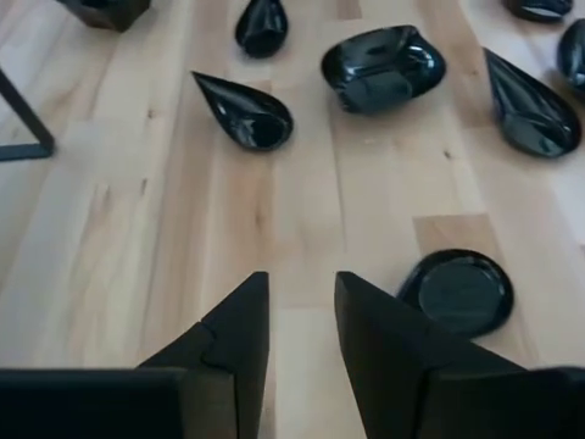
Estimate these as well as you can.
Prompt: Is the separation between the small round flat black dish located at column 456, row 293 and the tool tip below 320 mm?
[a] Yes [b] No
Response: [a] Yes

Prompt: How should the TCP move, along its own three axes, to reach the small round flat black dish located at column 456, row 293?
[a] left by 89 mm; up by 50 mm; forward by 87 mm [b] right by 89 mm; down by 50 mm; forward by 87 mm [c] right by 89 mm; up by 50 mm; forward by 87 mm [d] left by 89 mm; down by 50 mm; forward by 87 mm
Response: [b] right by 89 mm; down by 50 mm; forward by 87 mm

